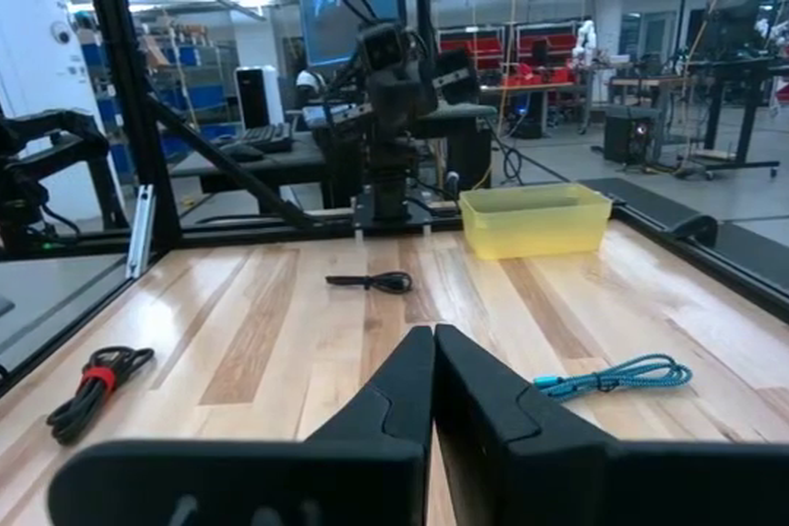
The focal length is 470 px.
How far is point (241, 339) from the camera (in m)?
0.48
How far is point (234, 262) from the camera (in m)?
0.67
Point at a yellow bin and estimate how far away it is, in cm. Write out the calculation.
Position in the image: (526, 219)
Opposite edges: (464, 226), (608, 214)
Apparent span = √((608 − 464)² + (226 − 214)²) = 144 px
True span ≈ 19.0 cm
Distance = focal length × true span ÷ apparent span = 470 × 19.0 ÷ 144 = 62.0 cm
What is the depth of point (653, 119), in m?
3.98
